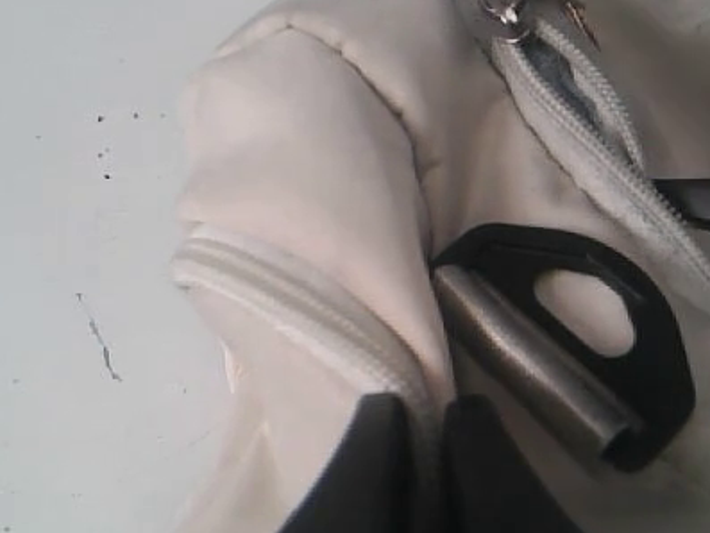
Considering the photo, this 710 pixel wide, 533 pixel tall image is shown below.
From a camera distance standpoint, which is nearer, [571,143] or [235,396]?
[571,143]

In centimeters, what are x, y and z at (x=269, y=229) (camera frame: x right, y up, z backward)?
(-1.5, 0.6, -15.2)

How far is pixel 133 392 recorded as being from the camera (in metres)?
0.32

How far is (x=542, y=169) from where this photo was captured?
19.3 centimetres

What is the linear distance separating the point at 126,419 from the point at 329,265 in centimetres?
19.2

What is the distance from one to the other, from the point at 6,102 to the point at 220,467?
0.645 feet

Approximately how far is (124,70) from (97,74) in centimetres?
1.2

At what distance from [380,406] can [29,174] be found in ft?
0.98

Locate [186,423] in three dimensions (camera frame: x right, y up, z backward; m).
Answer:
(-0.058, -0.054, -0.315)

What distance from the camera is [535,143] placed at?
0.647ft

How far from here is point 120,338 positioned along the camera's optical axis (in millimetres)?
332

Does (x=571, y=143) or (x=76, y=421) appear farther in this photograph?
(x=76, y=421)

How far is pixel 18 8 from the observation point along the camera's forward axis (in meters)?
0.43

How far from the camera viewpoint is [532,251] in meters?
0.17

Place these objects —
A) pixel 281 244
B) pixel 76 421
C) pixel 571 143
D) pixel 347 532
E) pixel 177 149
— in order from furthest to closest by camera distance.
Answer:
1. pixel 177 149
2. pixel 76 421
3. pixel 571 143
4. pixel 281 244
5. pixel 347 532

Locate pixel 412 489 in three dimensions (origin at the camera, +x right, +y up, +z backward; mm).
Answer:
(6, -25, -100)

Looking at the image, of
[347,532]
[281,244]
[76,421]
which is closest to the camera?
[347,532]

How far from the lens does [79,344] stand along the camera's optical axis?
0.33 metres

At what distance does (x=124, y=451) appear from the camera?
0.31 metres

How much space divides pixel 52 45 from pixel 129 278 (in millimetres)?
139

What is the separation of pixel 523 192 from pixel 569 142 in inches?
0.62

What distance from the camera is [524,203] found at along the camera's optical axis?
0.618ft
